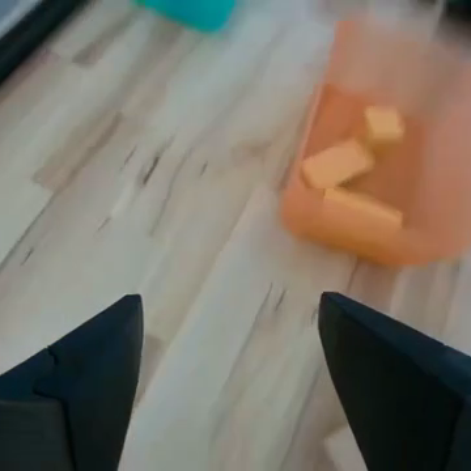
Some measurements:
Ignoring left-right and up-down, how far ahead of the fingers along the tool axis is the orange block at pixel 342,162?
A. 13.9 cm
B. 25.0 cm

B

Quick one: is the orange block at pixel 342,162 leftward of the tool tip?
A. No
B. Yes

A

